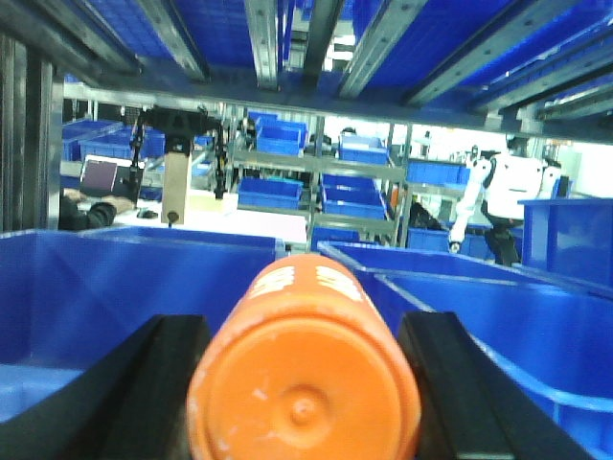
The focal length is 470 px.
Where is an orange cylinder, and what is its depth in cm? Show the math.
Location: (306, 403)
Opposite edges: (202, 356), (404, 356)
Size in pixels = 404 - 202 = 202 px
Real size ≈ 3.8 cm
Depth = focal length * real size / size in pixels = 470 * 3.8 / 202 = 8.8 cm
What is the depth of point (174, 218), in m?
1.775
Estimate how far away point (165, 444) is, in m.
0.077
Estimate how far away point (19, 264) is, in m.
0.587
